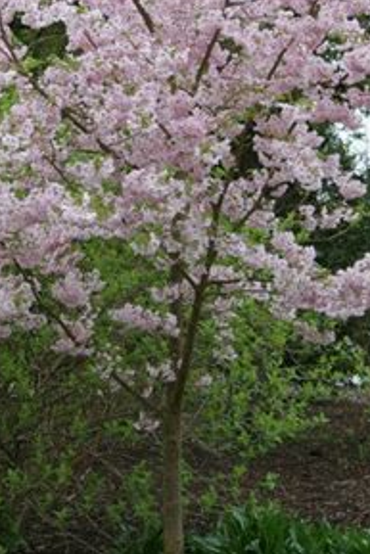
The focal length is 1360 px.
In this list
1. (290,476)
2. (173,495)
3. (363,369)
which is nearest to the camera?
(173,495)

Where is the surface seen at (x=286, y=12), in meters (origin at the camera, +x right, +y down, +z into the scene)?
(0.35, -0.92, 4.71)

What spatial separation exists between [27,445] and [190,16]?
2379mm

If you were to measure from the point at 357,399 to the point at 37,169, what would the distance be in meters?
7.79

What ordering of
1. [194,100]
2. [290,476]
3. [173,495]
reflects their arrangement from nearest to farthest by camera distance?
[194,100] < [173,495] < [290,476]

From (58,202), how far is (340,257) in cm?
695

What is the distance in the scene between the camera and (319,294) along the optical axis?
510 cm

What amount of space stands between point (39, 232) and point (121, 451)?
2232mm

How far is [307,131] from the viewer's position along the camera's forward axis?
16.6 feet

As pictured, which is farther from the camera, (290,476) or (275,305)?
(290,476)

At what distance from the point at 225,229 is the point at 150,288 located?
39 centimetres

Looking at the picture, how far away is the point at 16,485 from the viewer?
6056 mm

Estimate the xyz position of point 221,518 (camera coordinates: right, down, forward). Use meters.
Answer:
(0.17, 1.12, 6.41)

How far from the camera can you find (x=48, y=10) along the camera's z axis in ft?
15.4

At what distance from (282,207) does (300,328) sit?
7.41 feet

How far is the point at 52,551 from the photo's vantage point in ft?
22.0

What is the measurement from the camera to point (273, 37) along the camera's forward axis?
4804 mm

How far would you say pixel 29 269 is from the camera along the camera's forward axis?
5277mm

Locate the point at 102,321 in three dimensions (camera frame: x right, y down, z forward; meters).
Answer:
(-0.36, 0.19, 5.96)

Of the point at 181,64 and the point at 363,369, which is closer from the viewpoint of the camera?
the point at 181,64

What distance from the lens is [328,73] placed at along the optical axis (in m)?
4.88

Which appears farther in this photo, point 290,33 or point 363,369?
point 363,369

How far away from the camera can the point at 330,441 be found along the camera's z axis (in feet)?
34.6
